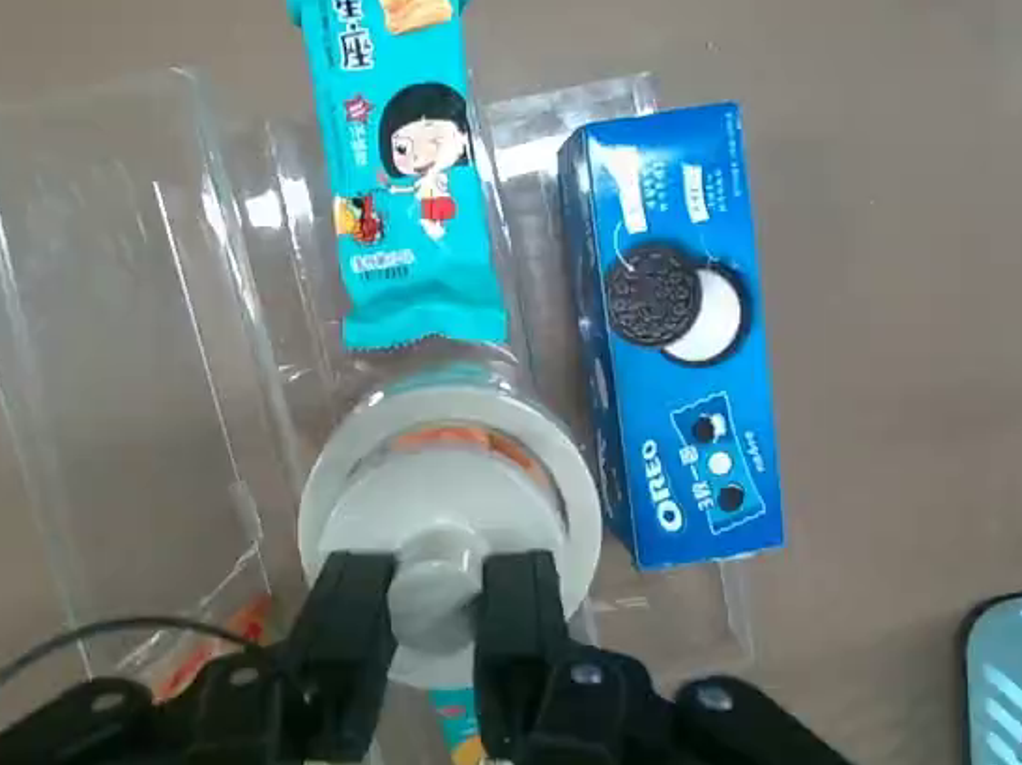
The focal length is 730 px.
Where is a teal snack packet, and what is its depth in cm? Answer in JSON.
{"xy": [379, 15], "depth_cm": 21.8}
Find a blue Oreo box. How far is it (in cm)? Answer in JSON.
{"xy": [654, 186], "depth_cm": 27.0}
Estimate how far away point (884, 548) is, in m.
0.386
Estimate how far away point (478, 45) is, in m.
0.341
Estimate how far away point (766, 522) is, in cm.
28.7
